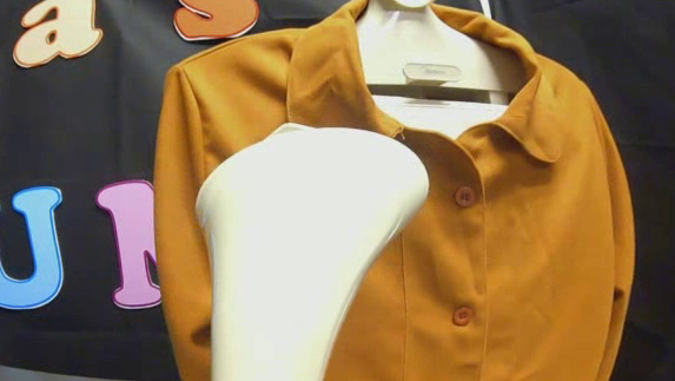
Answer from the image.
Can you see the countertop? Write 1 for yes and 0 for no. 0
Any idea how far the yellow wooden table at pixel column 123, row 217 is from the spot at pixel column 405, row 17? I can't spot any yellow wooden table.
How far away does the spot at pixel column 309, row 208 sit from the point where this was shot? About 12.1 cm.
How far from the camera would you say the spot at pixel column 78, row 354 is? Roughly 69.1 cm.
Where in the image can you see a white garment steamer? column 284, row 289
